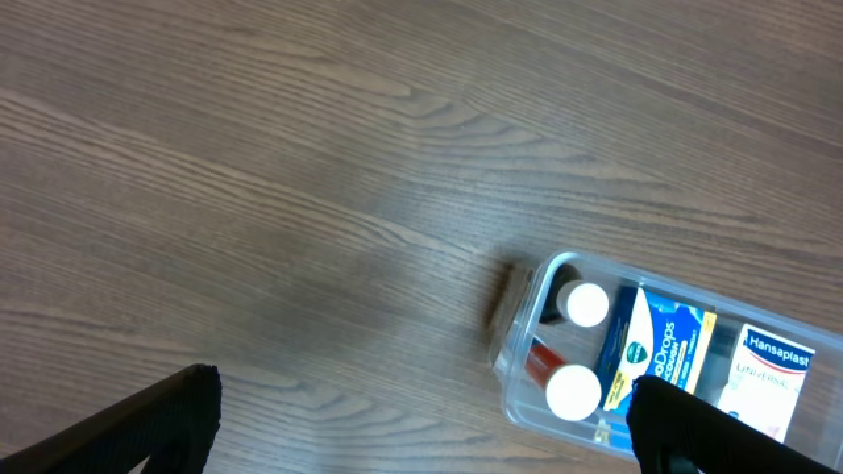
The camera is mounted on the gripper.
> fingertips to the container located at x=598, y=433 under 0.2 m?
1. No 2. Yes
1. No
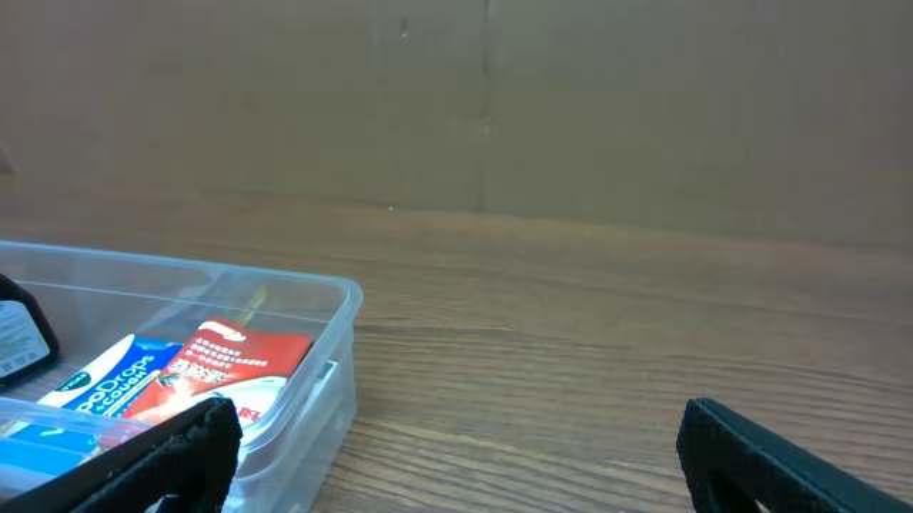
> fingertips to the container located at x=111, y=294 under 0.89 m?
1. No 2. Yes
2. Yes
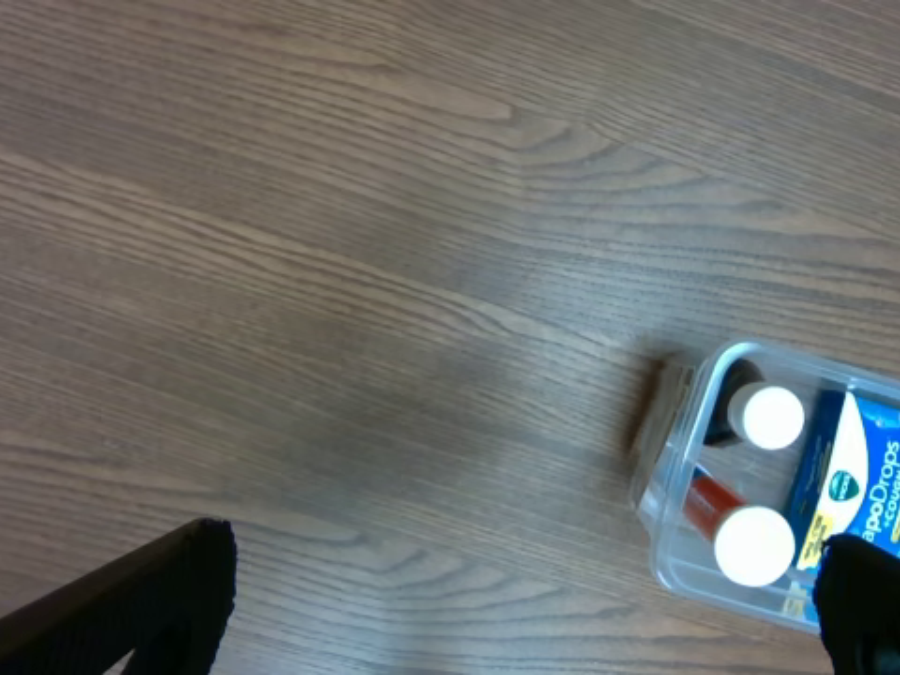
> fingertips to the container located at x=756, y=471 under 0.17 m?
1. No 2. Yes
1. No
